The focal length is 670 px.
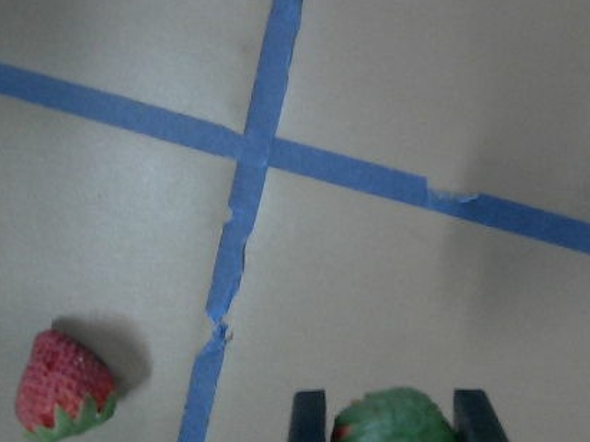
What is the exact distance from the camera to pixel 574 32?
18.1 cm

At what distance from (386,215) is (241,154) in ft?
0.16

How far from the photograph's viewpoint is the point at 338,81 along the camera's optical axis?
0.20 metres

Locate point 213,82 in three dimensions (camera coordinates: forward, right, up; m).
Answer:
(0.203, -0.025, 0.042)

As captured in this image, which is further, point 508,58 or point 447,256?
point 447,256

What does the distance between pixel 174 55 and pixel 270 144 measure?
39 mm

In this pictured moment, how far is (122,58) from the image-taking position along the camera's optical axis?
205 mm

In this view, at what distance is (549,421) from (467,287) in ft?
0.19

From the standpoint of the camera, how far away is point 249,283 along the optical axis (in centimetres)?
22.4

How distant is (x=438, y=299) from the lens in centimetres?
21.6

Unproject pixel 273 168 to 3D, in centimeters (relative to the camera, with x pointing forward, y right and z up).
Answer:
(20.9, -0.7, 1.6)

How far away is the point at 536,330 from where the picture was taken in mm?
214

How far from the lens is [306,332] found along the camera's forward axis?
0.746 ft

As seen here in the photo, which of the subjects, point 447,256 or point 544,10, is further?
point 447,256

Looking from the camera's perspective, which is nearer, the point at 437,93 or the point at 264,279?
the point at 437,93

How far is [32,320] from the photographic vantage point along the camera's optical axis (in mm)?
243

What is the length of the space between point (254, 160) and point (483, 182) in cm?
7.1

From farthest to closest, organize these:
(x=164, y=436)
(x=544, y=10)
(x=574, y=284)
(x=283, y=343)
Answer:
(x=164, y=436) > (x=283, y=343) > (x=574, y=284) > (x=544, y=10)

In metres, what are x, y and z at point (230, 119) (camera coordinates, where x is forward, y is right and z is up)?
(0.206, -0.020, 0.031)

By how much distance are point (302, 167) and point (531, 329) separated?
9.1 cm

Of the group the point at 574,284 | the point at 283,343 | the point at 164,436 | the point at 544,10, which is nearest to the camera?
the point at 544,10

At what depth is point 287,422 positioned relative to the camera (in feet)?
0.79

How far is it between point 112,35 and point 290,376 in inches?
4.98
